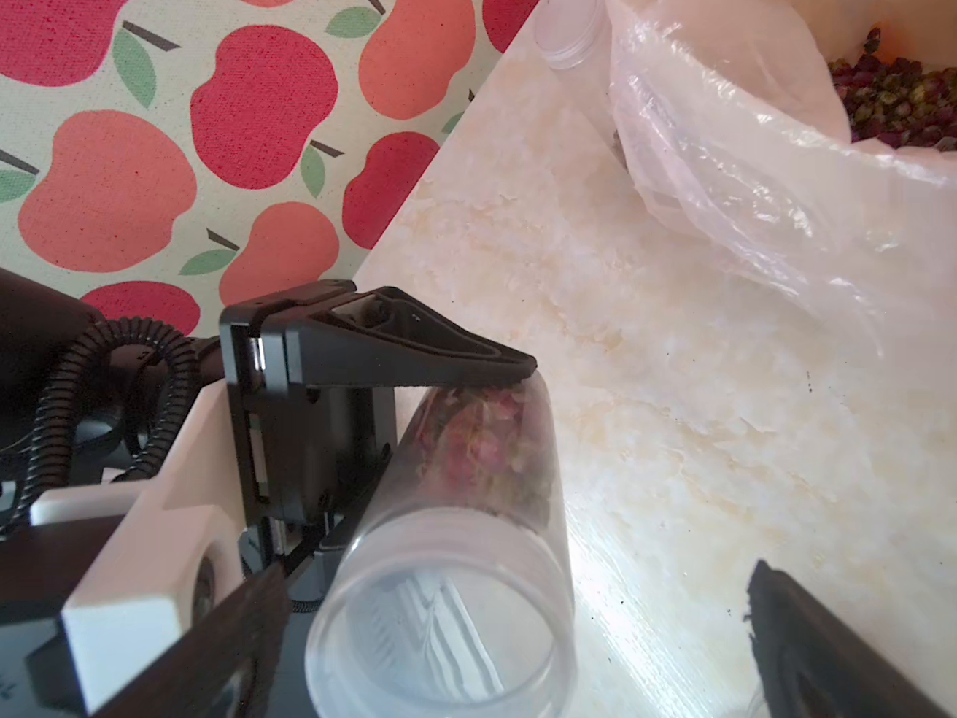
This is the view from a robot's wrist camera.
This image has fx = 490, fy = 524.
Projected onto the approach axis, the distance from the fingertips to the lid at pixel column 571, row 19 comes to 33cm.
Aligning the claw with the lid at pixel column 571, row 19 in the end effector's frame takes 4cm right and 11cm up.
